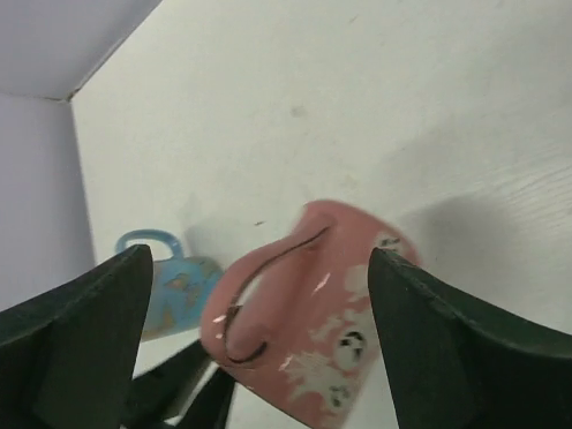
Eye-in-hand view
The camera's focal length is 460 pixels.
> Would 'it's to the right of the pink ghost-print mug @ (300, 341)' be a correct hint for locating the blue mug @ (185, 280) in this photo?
no
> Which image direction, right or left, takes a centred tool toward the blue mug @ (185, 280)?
left
